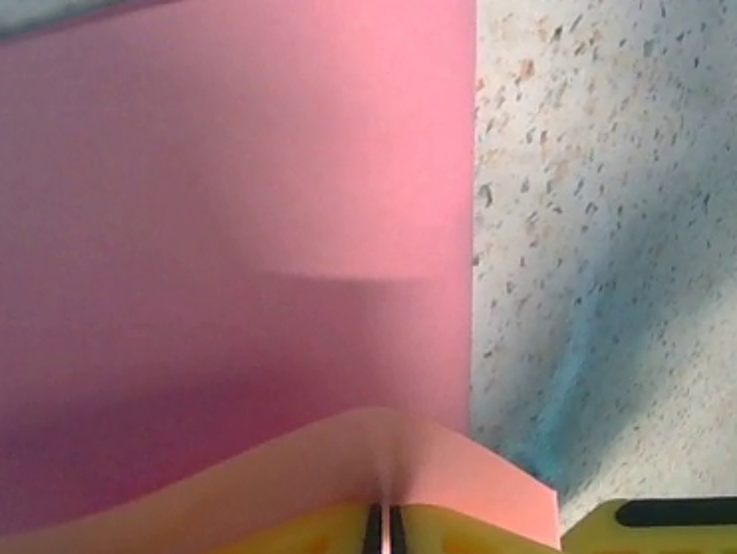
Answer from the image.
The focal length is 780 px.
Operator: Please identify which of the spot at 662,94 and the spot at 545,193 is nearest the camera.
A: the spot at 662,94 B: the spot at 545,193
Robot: B: the spot at 545,193
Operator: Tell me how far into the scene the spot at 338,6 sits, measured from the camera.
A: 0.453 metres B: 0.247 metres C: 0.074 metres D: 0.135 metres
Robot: C: 0.074 metres
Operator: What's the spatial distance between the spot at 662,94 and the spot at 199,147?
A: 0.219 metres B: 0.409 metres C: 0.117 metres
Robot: C: 0.117 metres
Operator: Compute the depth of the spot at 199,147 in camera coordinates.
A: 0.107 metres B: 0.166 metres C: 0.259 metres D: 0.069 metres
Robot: D: 0.069 metres
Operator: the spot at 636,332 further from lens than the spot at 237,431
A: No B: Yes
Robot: B: Yes
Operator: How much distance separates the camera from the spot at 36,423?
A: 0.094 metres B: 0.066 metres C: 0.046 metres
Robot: B: 0.066 metres
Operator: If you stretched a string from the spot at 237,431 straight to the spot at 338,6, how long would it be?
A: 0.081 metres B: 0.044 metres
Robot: B: 0.044 metres
